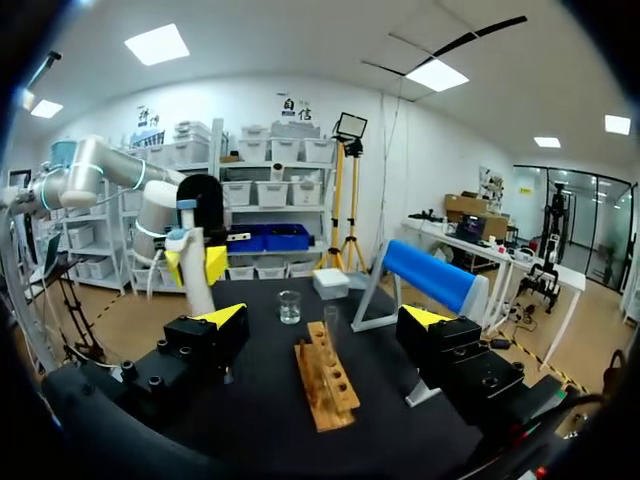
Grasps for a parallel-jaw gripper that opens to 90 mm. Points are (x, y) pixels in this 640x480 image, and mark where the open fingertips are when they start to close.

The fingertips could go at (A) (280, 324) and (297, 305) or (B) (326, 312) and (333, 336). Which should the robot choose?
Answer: B

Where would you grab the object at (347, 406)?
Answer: [[315, 320], [348, 324]]

